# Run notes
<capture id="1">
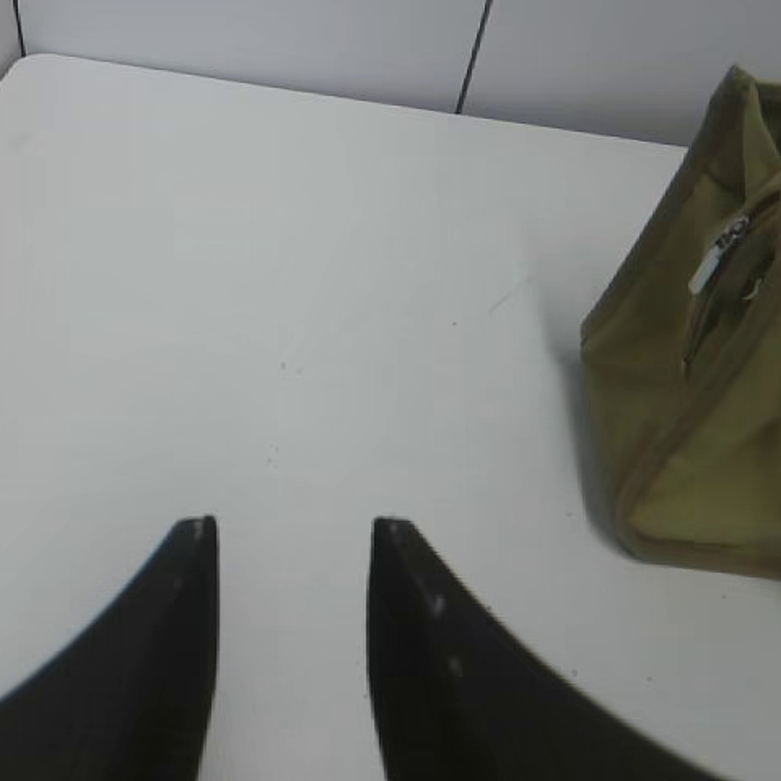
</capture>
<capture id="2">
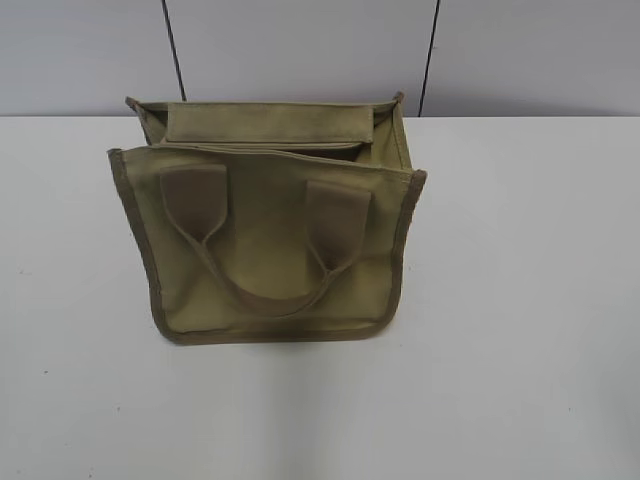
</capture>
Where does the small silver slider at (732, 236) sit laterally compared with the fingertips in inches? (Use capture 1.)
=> 7.5 in right, approximately.
